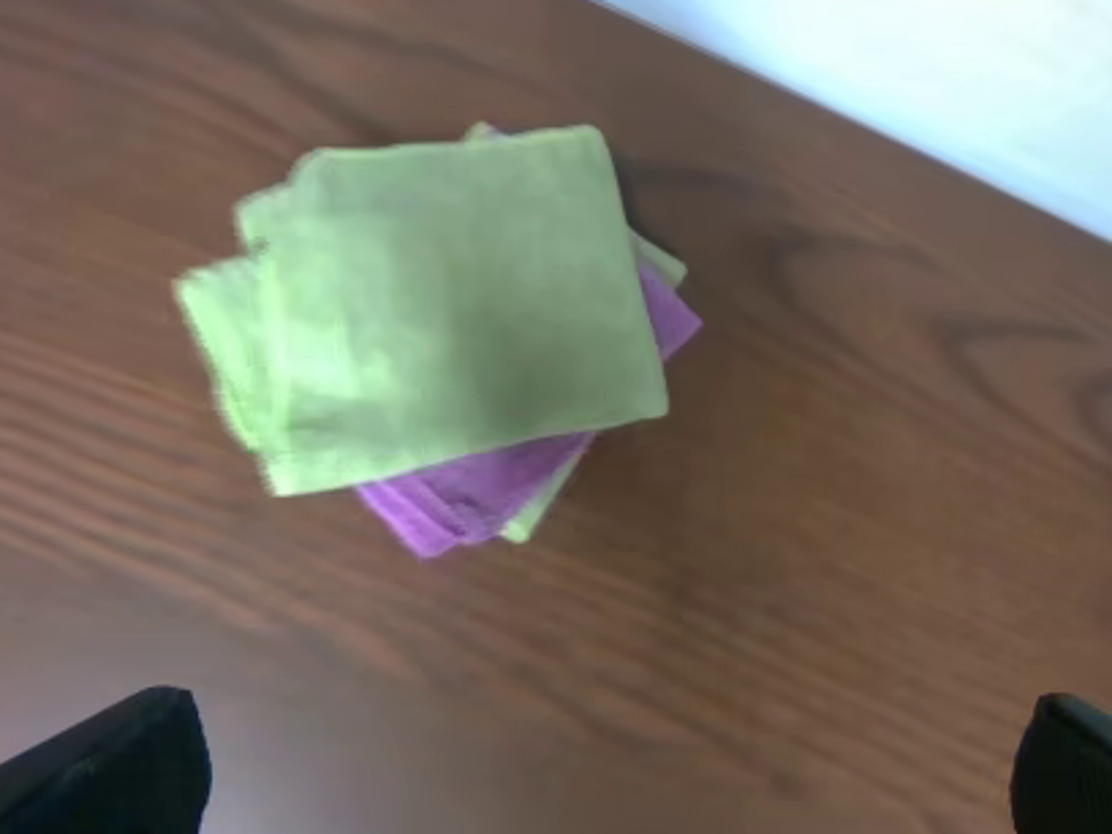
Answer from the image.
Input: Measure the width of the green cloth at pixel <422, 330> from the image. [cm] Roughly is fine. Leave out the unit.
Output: 16
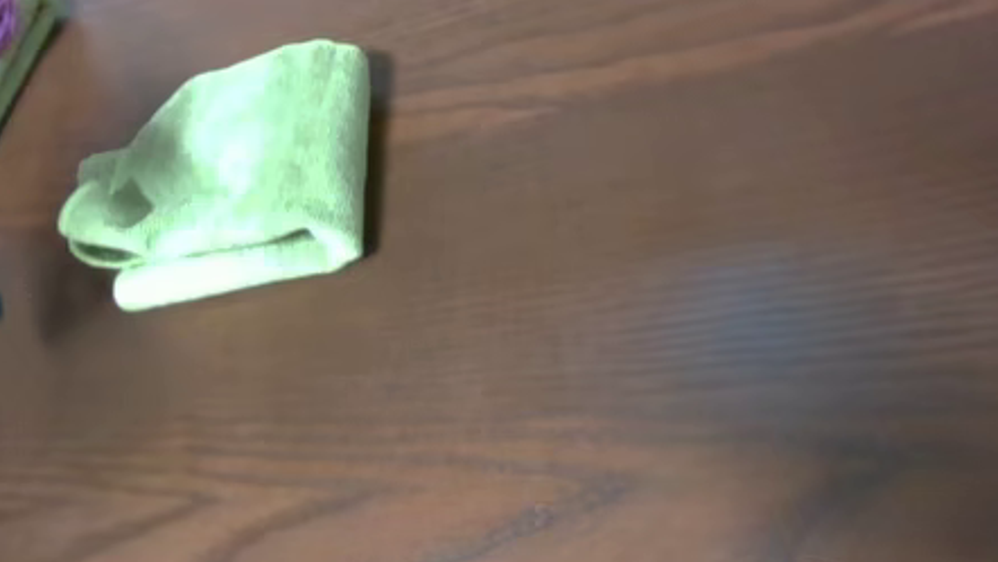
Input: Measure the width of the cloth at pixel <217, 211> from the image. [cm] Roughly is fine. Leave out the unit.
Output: 15
